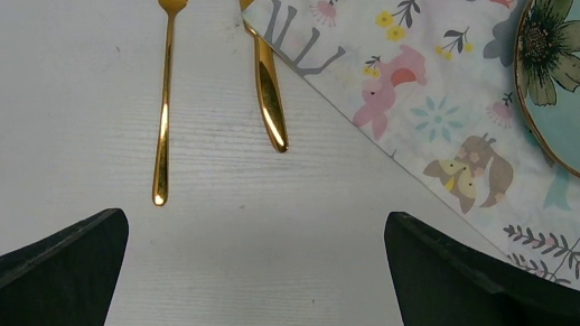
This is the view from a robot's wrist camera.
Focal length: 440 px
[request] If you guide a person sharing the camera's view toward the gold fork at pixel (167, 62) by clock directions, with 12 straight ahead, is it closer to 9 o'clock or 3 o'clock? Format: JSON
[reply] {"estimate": "9 o'clock"}
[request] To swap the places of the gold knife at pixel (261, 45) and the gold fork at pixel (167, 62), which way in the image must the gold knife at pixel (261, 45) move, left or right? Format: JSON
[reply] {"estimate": "left"}
